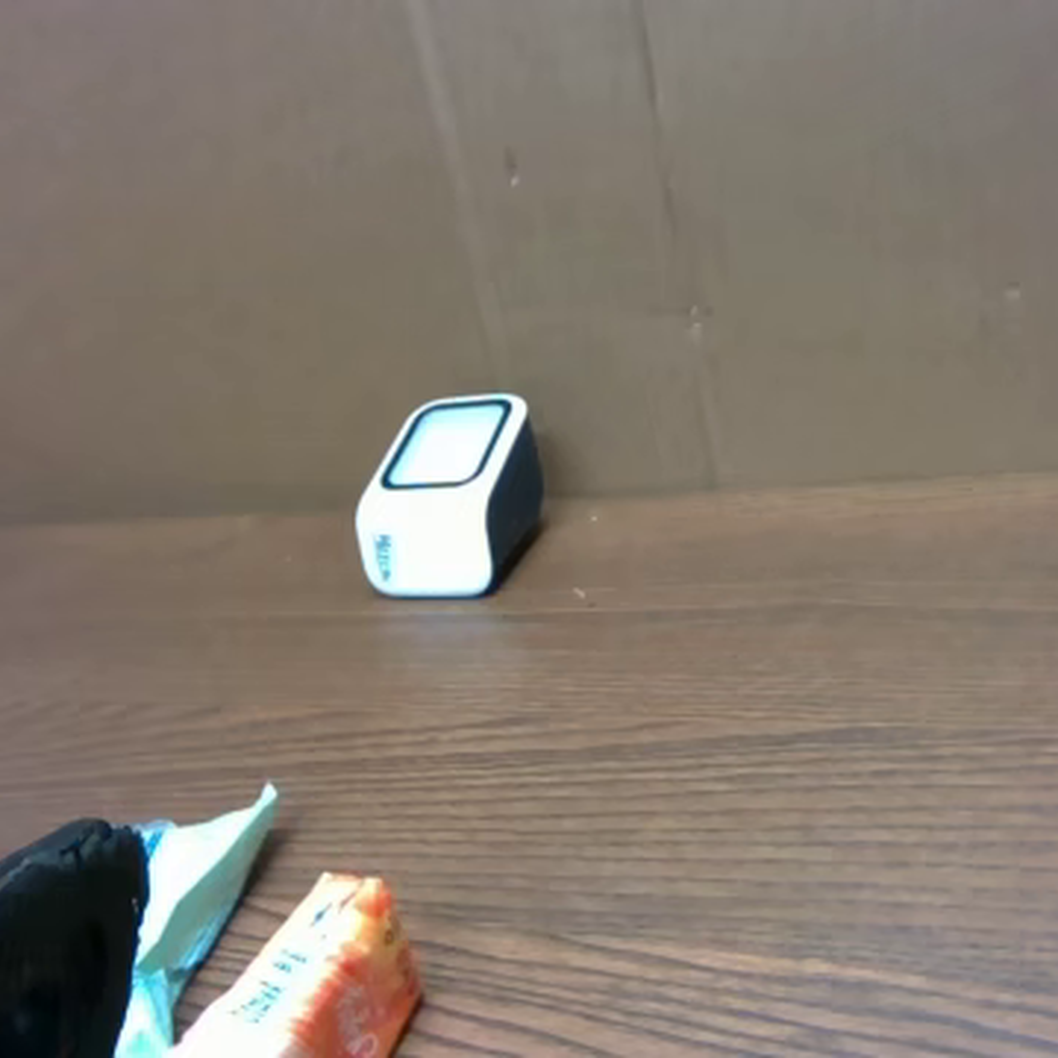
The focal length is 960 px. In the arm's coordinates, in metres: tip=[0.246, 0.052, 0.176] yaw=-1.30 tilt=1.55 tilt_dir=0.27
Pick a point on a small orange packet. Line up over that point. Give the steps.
Small orange packet: pixel (321, 1000)
Going straight down, the gripper lands: below the image
Offset right in the image ≈ -0.114 m
Offset up in the image ≈ 0.113 m
Image right, in the arm's axes = (cos(yaw), sin(yaw)) = (cos(-1.30), sin(-1.30)) = (0.267, -0.964)
Image up, in the arm's axes = (-sin(yaw), cos(yaw)) = (0.964, 0.267)
Move = offset right · image right + offset up · image up = -0.114 · (0.267, -0.964) + 0.113 · (0.964, 0.267) = (0.078, 0.140) m
Goal = tip + move = (0.246, 0.052) + (0.078, 0.140) = (0.324, 0.192) m
Length of the move = √(0.078² + 0.140²) = 0.160 m
Lined up before the move (within 0.02 m)? 0.160 ≥ 0.02, so no
